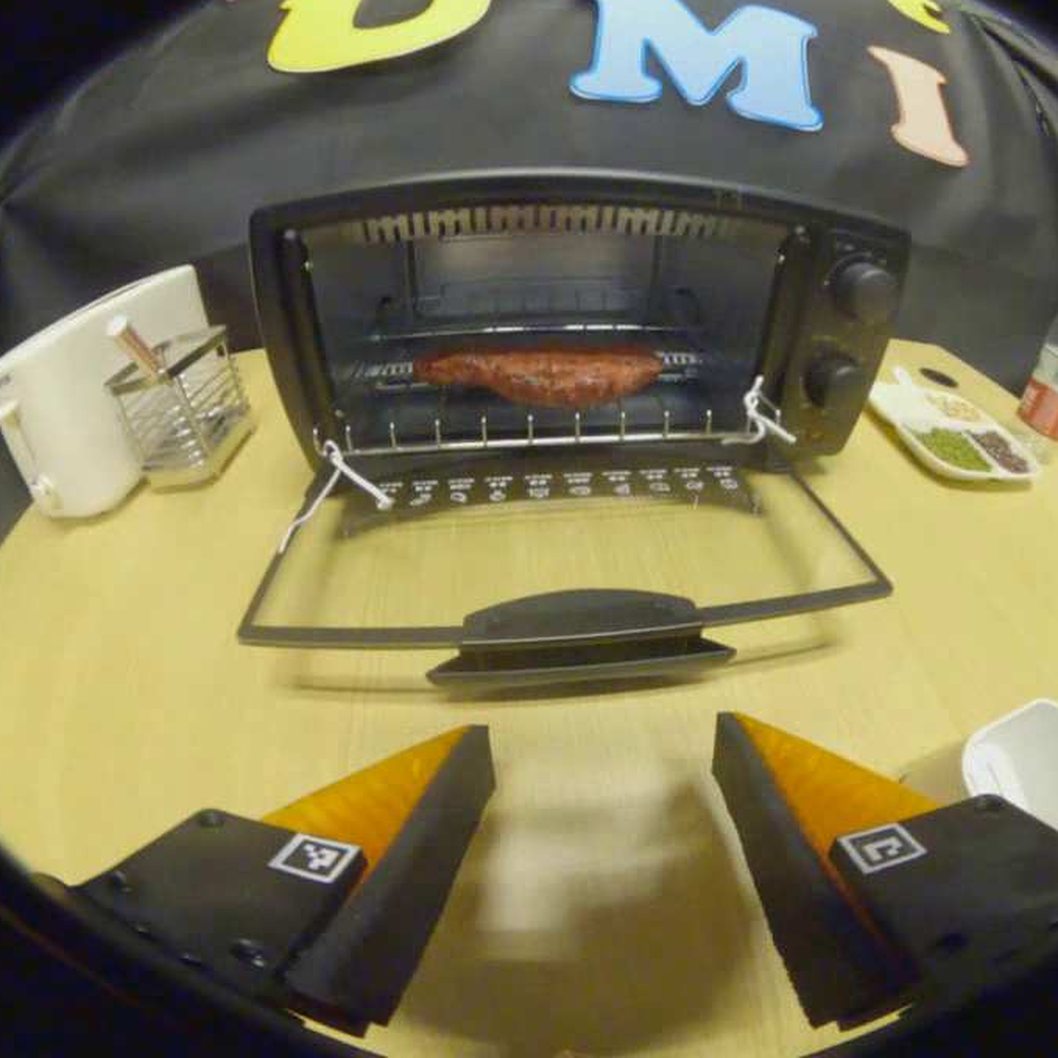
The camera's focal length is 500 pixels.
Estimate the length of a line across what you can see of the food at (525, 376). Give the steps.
True span: about 12.9 cm
Edge pixels: (413, 373), (655, 380)
Apparent span = sqrt((655 - 413)^2 + (380 - 373)^2) = 242 px
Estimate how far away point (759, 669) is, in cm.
20.5
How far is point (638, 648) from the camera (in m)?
0.178
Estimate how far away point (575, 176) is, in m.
0.173
